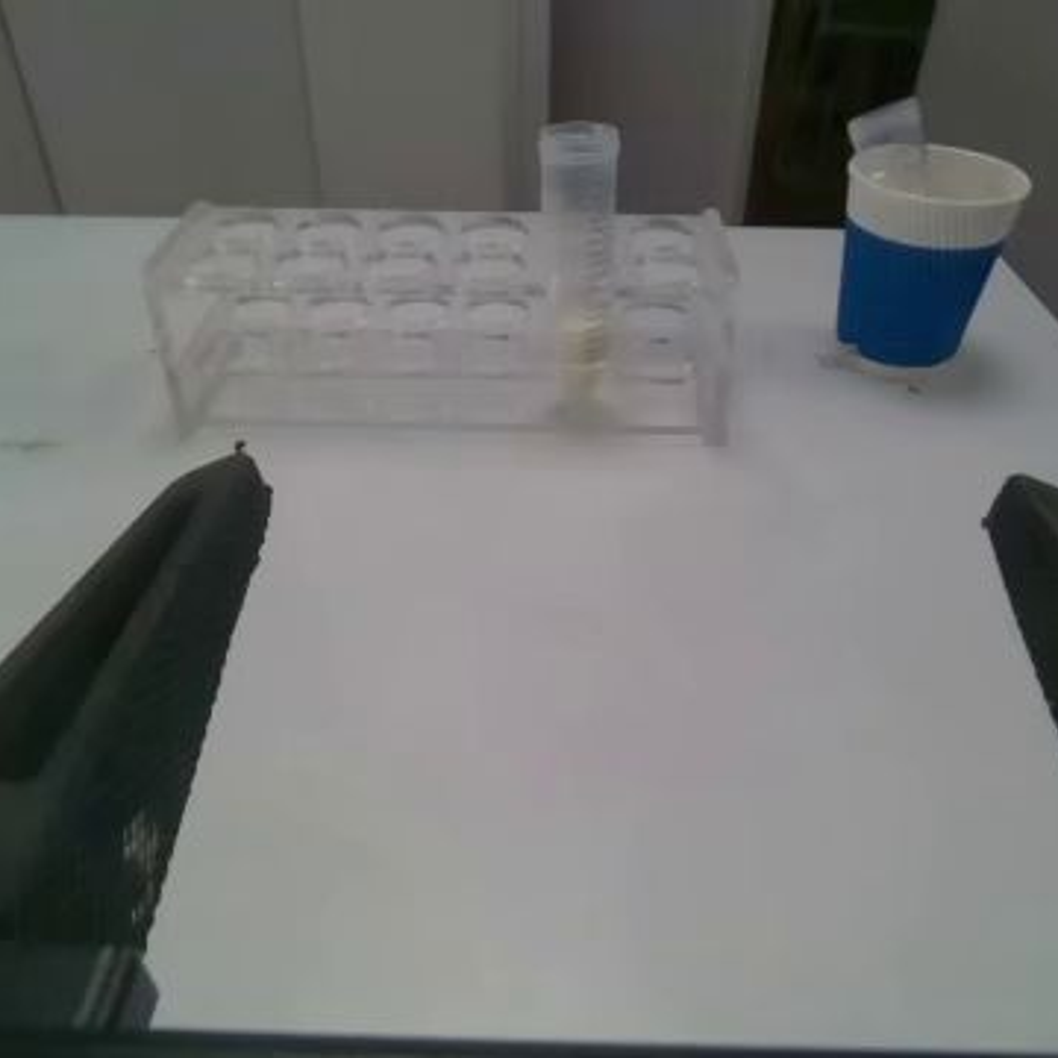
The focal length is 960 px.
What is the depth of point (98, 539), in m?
0.363
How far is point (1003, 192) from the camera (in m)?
0.419
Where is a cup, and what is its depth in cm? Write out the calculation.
Position in the image: (938, 195)
Endpoints: (924, 372), (942, 146)
Span in the image = sqrt((942 - 924)**2 + (372 - 146)**2) = 227 px
Actual span ~ 10.3 cm
Depth = focal length * actual span / span in the image = 960 * 10.3 / 227 = 43.6 cm
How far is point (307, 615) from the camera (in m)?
0.331
